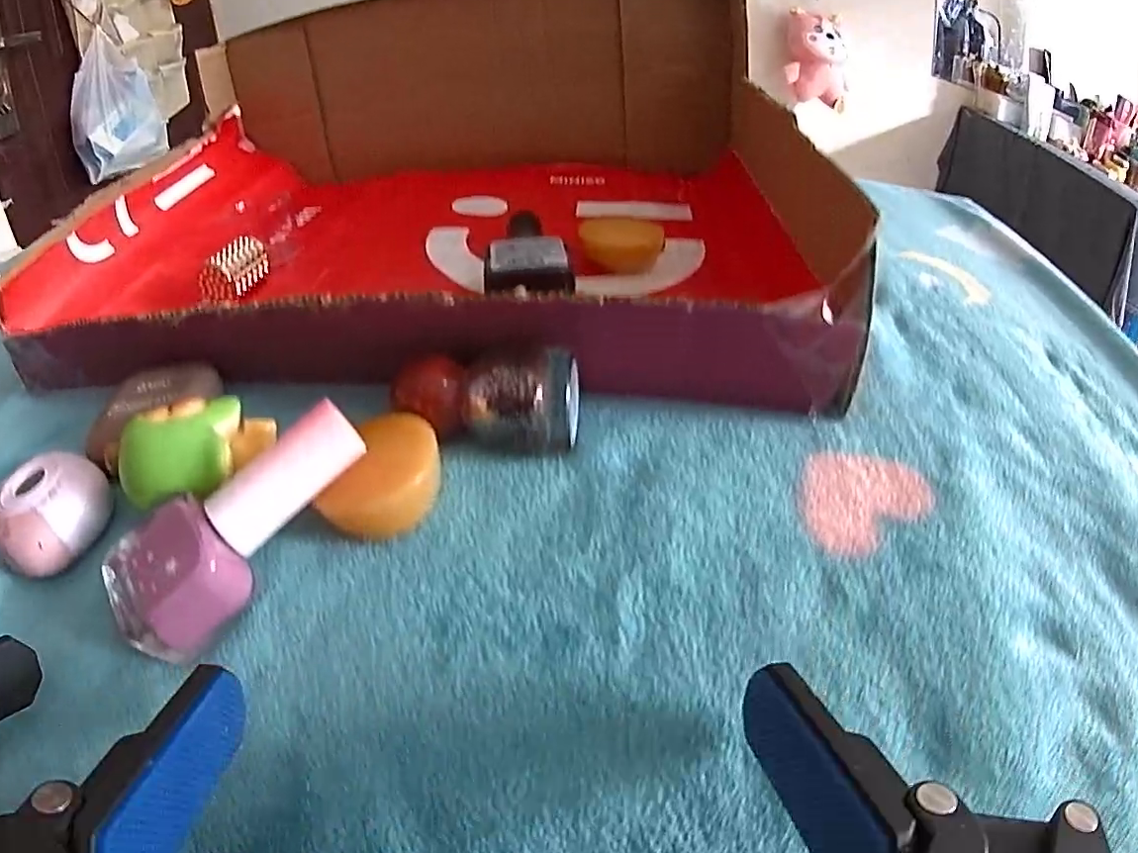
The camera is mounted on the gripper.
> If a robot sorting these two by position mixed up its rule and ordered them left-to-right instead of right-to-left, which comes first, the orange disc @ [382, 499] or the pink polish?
the pink polish
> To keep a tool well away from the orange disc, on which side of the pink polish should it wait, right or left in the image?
left
